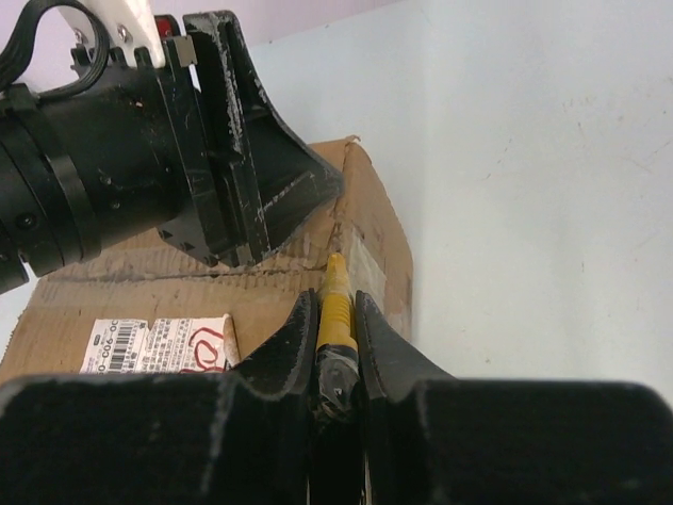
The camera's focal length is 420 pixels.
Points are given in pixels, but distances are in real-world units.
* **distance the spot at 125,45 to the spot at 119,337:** 0.191 metres
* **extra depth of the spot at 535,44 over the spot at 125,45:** 0.327 metres
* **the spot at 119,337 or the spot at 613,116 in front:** the spot at 119,337
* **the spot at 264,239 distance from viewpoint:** 0.184 metres
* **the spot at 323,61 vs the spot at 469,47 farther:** the spot at 323,61
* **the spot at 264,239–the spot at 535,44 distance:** 0.454 metres
